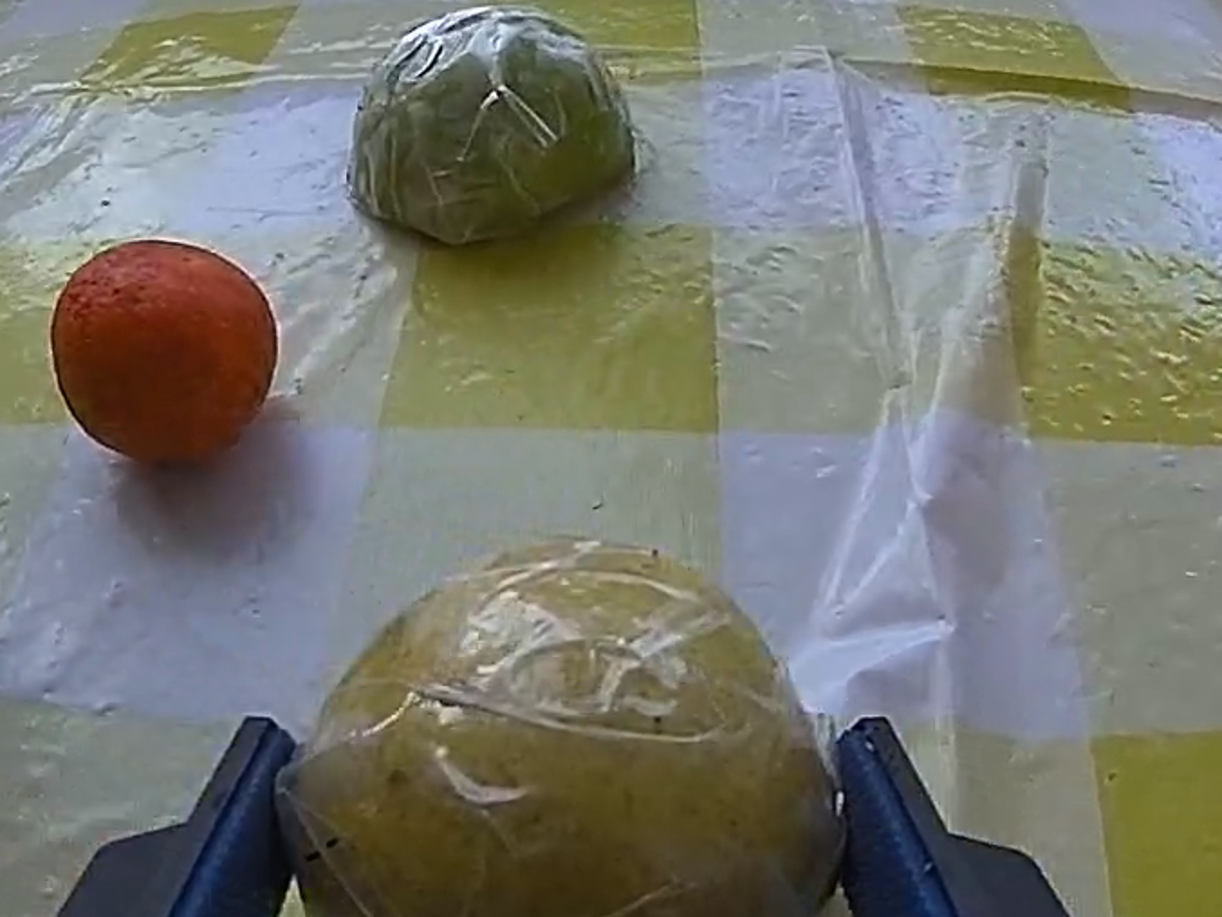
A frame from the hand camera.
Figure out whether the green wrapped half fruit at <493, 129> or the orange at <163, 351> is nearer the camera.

orange

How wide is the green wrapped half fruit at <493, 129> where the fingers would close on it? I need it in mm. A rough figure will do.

56

